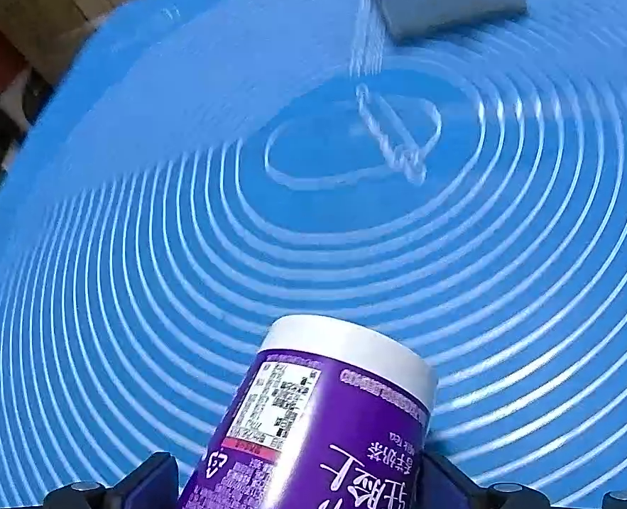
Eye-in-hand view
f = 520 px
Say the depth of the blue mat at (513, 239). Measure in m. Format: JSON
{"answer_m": 0.214}
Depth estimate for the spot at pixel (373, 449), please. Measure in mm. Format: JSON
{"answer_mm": 115}
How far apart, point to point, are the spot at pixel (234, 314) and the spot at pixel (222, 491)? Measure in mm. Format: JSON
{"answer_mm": 138}
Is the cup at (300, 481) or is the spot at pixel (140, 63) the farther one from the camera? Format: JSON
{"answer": "spot at pixel (140, 63)"}
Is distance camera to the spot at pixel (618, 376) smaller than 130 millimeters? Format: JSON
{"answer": false}
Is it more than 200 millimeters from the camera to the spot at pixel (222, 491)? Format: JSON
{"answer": false}
